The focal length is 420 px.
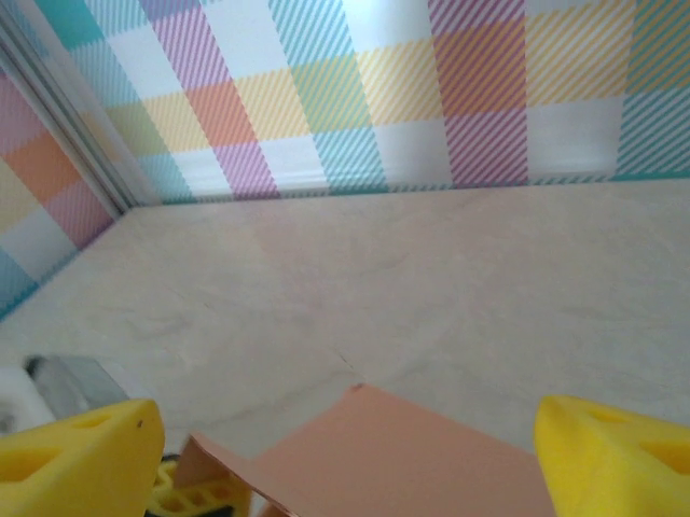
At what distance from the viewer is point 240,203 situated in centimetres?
64.6

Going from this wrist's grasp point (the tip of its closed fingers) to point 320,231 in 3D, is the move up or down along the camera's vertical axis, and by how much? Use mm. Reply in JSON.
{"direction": "up", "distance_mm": 71}

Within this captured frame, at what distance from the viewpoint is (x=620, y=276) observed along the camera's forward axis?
1.121 ft

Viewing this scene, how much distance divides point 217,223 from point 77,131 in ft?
1.052

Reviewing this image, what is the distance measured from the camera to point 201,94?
1.918 feet

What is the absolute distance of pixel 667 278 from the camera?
1.077ft

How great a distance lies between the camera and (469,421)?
0.286m

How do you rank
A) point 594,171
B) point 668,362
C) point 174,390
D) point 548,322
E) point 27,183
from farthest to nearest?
point 27,183 > point 594,171 > point 174,390 > point 548,322 > point 668,362

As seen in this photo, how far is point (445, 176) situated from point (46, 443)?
51.2cm

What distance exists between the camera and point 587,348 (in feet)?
0.993

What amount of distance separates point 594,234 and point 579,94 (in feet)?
0.482

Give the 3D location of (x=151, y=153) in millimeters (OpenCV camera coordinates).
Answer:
(-311, -176, 694)

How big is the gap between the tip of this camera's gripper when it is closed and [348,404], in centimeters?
17.6

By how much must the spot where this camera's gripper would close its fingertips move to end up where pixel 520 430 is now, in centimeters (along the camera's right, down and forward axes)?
(11.5, 7.5, 17.9)

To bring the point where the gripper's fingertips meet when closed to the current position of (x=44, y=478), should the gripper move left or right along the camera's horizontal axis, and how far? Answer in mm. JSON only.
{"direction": "left", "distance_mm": 45}

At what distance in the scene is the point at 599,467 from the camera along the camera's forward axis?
0.232 feet

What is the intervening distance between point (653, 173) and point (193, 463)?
1.650 ft

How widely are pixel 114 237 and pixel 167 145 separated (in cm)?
17.1

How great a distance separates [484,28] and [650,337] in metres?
0.316

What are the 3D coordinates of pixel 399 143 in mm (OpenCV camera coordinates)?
(74, -144, 525)

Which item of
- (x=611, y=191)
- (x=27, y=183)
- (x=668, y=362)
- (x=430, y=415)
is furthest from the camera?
(x=27, y=183)

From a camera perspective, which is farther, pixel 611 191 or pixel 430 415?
pixel 611 191

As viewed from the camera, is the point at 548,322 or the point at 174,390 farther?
the point at 174,390

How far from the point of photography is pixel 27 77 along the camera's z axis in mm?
640

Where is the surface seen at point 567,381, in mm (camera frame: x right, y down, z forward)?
(156, 83, 288)

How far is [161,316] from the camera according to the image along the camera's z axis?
0.481 meters

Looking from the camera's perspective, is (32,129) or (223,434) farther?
(32,129)
